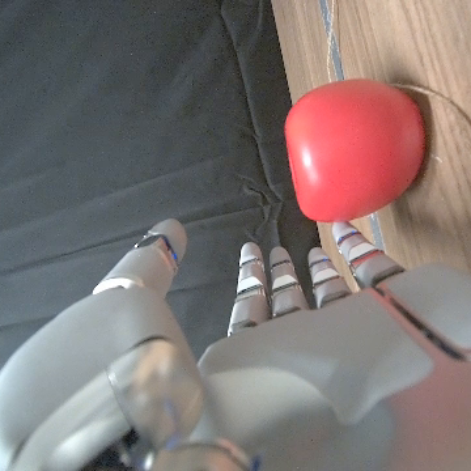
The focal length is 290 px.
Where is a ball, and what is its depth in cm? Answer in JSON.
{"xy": [352, 148], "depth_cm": 14.1}
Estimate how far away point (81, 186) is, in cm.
56.1
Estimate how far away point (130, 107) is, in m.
0.580
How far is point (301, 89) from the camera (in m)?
0.444
